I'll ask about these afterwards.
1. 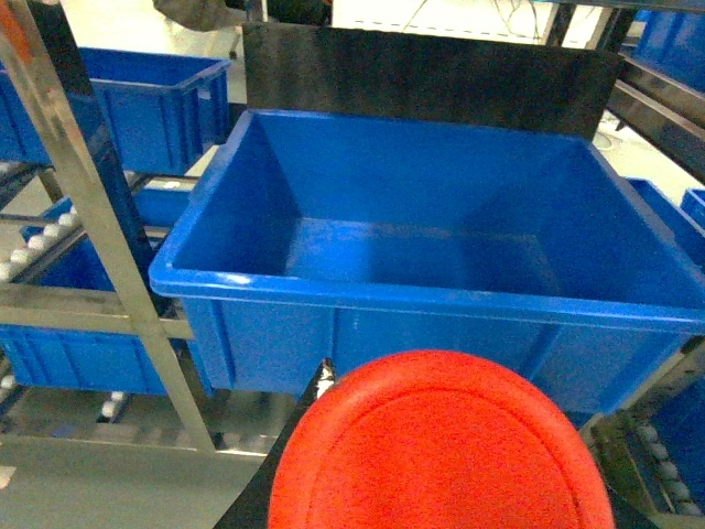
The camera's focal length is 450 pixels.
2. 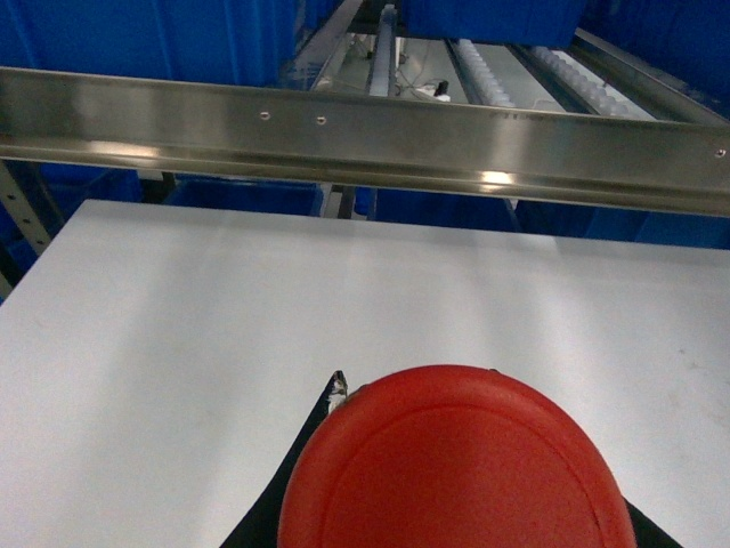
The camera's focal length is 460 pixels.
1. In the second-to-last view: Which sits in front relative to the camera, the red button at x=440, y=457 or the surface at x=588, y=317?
the red button at x=440, y=457
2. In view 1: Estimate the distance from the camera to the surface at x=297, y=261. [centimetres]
62 cm
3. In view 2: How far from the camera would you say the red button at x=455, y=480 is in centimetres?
7 cm
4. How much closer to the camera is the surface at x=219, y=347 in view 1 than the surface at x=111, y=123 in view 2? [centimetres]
10 cm
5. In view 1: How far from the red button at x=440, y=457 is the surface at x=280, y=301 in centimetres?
26 cm
